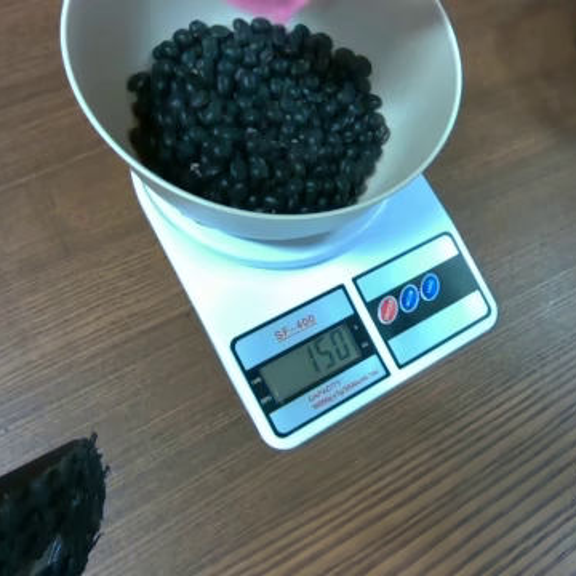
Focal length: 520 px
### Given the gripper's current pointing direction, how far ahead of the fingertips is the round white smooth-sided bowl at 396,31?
0.23 meters

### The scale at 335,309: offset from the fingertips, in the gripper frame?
0.01 meters left / 0.06 meters down / 0.17 meters forward

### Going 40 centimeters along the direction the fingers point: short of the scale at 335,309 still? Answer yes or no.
no

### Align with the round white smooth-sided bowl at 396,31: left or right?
right

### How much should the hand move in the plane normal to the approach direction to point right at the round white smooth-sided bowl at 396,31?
0.02 meters right / 0.07 meters up

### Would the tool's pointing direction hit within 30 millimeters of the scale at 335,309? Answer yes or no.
no

